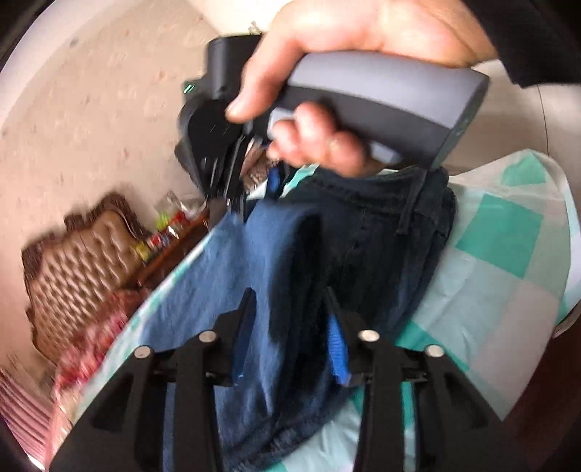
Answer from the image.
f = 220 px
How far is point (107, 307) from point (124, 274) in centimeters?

31.8

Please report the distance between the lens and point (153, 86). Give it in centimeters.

112.1

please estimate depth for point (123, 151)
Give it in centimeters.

117.8

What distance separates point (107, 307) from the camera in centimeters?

104.7

